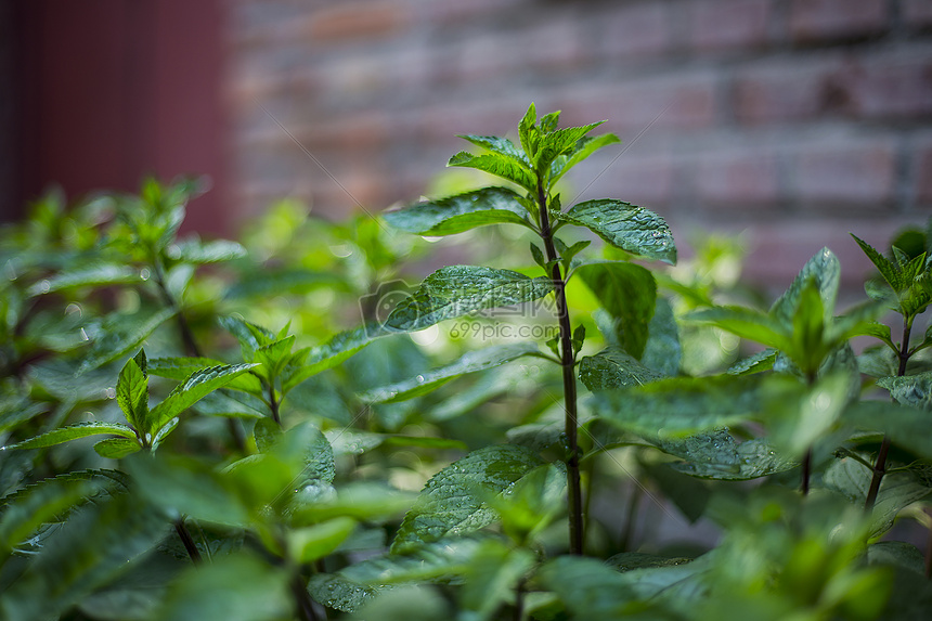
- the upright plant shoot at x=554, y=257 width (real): 11 centimeters.
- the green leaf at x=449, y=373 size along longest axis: 7 centimeters.
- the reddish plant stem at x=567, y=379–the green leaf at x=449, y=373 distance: 5 centimeters.
